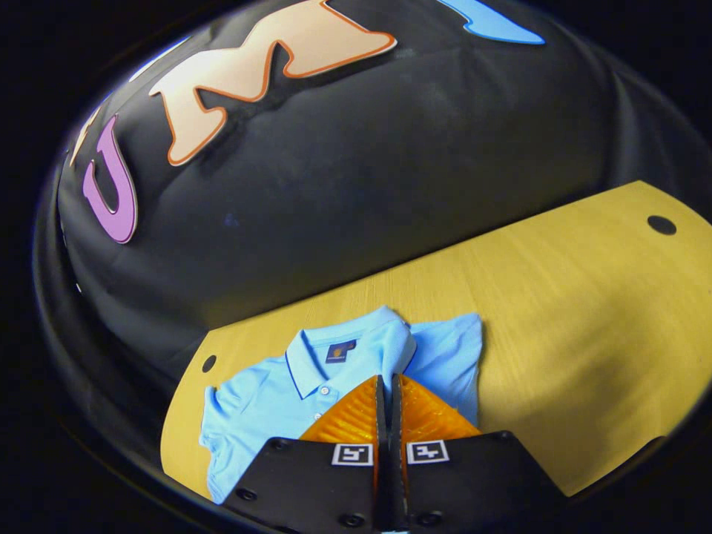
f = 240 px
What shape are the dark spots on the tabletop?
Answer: Round
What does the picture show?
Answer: A gripper is positioned over a light blue polo shirt on a yellowish wooden table, with a black backdrop carrying large colourful letters behind it.
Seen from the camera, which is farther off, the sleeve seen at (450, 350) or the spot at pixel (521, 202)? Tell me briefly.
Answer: The spot at pixel (521, 202) is the more distant one.
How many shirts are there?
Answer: One
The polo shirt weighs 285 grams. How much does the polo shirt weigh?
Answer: 285 grams
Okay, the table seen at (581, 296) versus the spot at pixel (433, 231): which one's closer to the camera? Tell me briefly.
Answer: That's the table seen at (581, 296).
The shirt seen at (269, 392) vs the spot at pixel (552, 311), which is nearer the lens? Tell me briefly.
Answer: Should be the spot at pixel (552, 311).
